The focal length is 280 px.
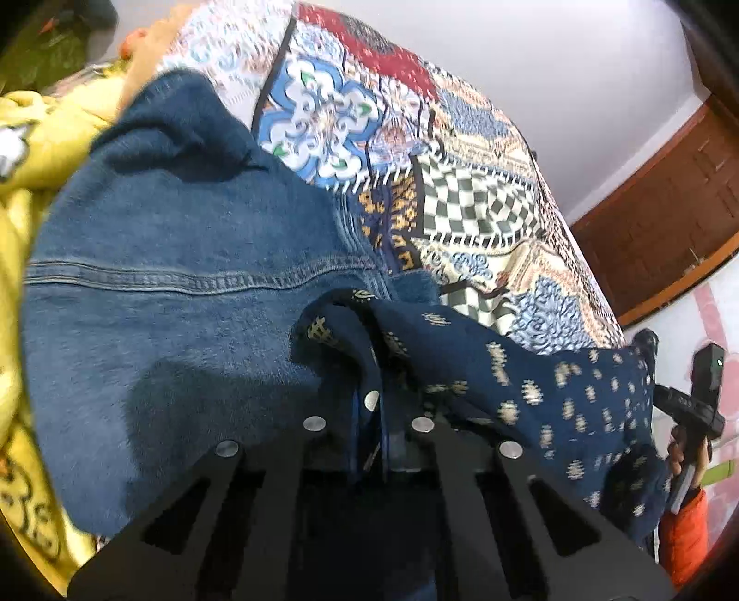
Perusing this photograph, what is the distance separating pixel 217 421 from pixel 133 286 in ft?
0.253

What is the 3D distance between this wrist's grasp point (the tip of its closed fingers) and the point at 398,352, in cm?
2.5

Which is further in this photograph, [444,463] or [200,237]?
[200,237]

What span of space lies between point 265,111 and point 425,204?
15.9cm

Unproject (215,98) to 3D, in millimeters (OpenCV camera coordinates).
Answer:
(-92, -120, 118)

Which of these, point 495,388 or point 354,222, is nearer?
point 495,388

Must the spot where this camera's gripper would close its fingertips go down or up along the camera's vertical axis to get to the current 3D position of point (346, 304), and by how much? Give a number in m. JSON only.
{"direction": "up", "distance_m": 0.033}

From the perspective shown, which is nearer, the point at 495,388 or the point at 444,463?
the point at 444,463

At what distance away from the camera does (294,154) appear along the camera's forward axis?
219 millimetres

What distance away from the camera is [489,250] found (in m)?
0.226

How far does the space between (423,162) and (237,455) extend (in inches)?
10.30

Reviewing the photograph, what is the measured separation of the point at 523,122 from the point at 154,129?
152.5 centimetres

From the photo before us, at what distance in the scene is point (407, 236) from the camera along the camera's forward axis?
216 mm

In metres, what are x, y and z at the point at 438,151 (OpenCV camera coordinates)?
(0.072, -0.156, 0.263)

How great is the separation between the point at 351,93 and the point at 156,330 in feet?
0.860

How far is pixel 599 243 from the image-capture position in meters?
1.497

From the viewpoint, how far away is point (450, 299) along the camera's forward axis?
188 millimetres

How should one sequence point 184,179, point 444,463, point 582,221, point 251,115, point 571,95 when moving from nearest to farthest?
1. point 444,463
2. point 184,179
3. point 251,115
4. point 571,95
5. point 582,221

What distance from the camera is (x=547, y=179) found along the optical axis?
1414 millimetres

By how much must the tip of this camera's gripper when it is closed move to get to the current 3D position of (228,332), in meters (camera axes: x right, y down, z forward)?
(-0.072, -0.018, 0.002)

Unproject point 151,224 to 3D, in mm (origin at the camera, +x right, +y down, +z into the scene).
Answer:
(-119, -41, 117)

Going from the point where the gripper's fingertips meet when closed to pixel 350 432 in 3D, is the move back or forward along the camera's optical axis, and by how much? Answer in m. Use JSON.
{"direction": "back", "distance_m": 0.052}

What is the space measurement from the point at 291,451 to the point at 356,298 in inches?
2.80

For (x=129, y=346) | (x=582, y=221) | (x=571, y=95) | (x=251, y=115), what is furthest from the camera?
(x=582, y=221)

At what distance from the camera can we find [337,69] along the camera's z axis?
208 millimetres

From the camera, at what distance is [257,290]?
0.506 ft

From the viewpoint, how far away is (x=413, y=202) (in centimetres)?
22.3
